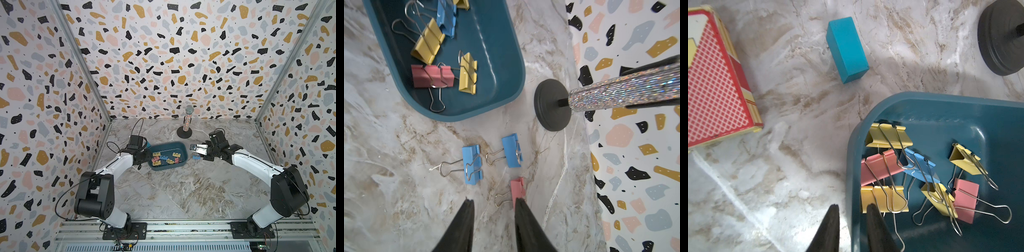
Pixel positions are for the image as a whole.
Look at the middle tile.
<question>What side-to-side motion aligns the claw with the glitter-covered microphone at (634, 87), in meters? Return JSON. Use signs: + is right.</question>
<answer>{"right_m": 0.161}</answer>
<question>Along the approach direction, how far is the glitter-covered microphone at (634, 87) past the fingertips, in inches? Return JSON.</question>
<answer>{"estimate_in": 4.1}</answer>
